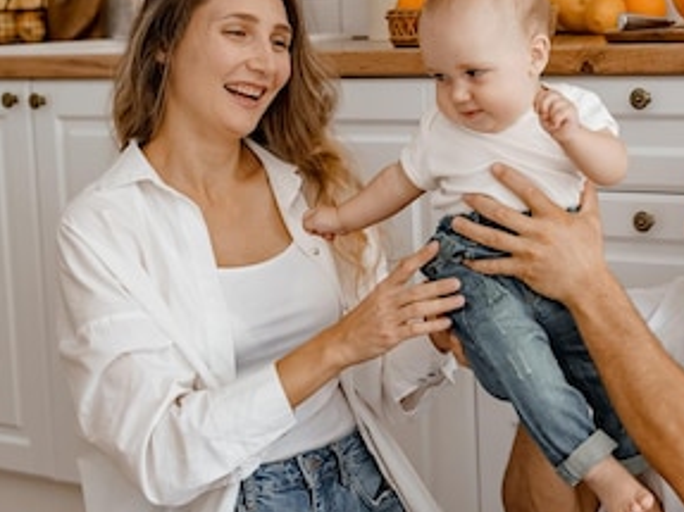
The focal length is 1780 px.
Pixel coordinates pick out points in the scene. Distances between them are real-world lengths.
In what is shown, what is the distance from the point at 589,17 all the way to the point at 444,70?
3.17ft

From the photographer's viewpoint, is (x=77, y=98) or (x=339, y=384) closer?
(x=339, y=384)

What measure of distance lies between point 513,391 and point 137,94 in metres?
0.70

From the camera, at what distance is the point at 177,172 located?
2.37m

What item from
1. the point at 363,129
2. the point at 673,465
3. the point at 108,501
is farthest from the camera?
the point at 363,129

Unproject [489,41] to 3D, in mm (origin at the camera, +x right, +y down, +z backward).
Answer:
(162, -235, -1948)

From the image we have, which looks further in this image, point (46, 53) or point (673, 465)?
point (46, 53)

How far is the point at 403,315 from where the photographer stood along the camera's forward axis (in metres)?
2.07

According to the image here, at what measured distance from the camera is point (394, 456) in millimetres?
2397

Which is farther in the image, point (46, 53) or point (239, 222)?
point (46, 53)

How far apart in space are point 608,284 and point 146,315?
58 centimetres

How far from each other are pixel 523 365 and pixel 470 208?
0.20 m

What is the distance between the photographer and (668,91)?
2.53 m

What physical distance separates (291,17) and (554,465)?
29.2 inches

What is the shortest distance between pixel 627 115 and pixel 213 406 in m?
0.84

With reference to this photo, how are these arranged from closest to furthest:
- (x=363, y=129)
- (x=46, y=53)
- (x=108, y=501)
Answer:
(x=108, y=501), (x=363, y=129), (x=46, y=53)

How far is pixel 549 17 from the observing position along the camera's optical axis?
6.57 feet

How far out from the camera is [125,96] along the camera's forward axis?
2.39 metres

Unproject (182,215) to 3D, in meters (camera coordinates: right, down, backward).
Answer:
(-0.21, -0.05, -2.30)

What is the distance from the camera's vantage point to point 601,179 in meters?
2.00

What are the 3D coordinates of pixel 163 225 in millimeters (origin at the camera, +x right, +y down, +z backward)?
(-229, -40, -2291)

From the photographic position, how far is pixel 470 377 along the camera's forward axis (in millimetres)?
2866

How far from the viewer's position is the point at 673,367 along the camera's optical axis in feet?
6.34
